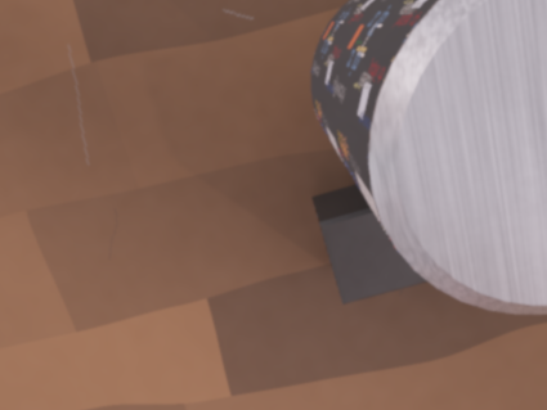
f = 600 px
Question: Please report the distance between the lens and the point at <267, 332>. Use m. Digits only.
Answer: 0.248

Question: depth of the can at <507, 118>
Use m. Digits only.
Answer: 0.101

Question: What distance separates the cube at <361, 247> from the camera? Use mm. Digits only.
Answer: 203

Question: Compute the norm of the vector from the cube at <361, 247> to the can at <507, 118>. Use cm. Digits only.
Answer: 10.7

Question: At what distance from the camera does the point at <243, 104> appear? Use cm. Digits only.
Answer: 22.0

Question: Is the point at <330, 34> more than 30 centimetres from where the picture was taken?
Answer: no

